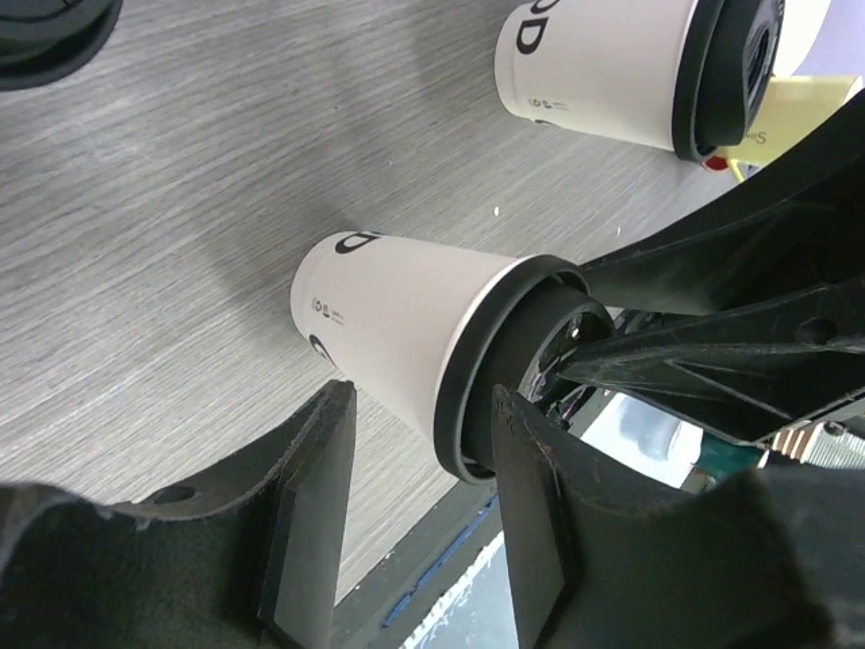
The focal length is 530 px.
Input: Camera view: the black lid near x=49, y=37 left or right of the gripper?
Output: left
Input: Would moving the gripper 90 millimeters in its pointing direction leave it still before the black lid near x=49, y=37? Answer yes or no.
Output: no
